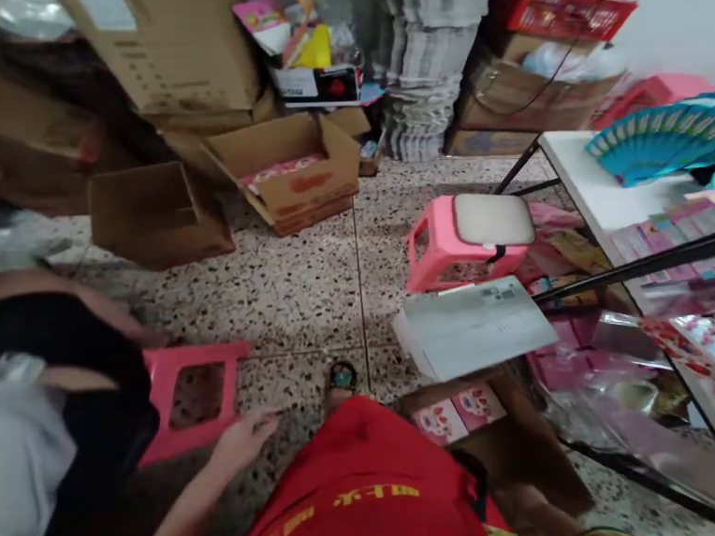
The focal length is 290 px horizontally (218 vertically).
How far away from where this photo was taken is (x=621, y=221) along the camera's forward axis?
61.9 cm

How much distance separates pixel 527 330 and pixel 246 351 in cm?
96.5

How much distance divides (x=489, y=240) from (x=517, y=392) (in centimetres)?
60.1

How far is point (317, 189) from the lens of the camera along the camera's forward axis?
109.4cm

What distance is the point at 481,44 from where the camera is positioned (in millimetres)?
941

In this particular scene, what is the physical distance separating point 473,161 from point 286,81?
3.165 feet

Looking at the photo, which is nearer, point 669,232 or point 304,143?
point 669,232

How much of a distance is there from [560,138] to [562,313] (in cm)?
76.8

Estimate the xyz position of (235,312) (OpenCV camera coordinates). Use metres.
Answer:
(-0.462, 0.219, 1.238)

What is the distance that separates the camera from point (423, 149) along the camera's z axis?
139.2 cm

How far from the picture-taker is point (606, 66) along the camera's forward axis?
0.863 m

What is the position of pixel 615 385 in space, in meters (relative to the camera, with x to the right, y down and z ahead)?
(0.943, 0.567, 1.000)

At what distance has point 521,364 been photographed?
1.074 m

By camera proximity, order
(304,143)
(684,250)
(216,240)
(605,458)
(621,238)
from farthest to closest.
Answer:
1. (216,240)
2. (304,143)
3. (605,458)
4. (621,238)
5. (684,250)

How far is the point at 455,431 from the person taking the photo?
964 millimetres

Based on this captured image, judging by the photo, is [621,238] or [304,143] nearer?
[621,238]

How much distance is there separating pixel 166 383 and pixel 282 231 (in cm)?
78.9

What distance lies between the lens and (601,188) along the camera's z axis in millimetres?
667

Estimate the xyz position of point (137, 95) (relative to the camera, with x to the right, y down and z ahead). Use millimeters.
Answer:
(-635, -671, 900)

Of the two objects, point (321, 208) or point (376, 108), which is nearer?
point (321, 208)

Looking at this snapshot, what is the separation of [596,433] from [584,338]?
1.300ft

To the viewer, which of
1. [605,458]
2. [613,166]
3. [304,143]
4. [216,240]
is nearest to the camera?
[613,166]

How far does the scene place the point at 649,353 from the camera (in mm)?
911
